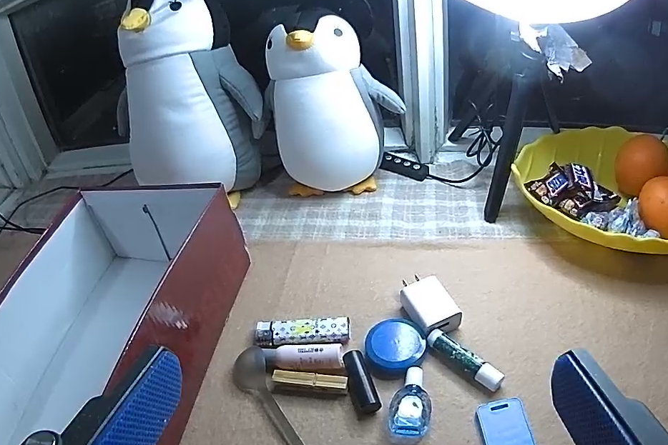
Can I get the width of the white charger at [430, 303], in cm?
5.3

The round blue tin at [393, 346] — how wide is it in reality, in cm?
5.0

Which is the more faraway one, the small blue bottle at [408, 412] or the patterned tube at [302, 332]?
patterned tube

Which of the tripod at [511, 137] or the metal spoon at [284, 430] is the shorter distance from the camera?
metal spoon

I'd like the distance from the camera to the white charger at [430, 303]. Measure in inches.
14.0

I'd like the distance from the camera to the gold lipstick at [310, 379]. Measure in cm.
32.2

